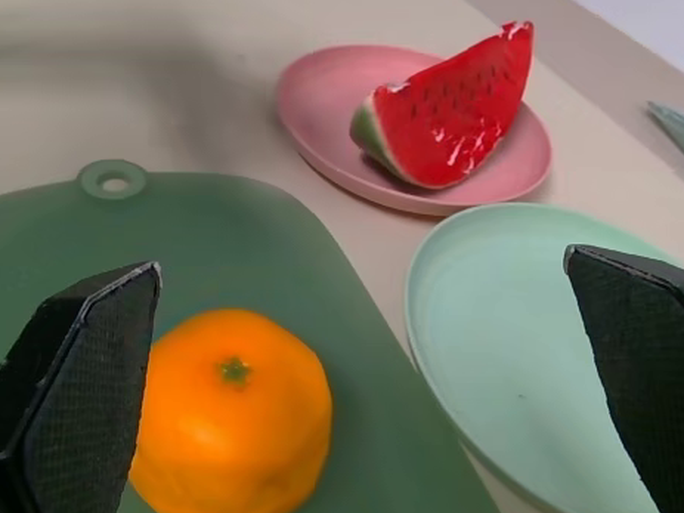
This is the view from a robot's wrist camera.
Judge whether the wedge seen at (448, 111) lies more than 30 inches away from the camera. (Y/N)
N
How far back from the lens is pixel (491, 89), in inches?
15.9 inches
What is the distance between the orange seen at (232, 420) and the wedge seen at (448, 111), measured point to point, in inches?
10.6 inches
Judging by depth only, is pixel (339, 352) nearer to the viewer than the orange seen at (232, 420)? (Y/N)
N
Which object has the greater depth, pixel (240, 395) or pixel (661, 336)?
pixel (240, 395)
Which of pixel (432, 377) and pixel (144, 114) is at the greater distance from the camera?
pixel (144, 114)
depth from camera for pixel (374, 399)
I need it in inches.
10.1 inches
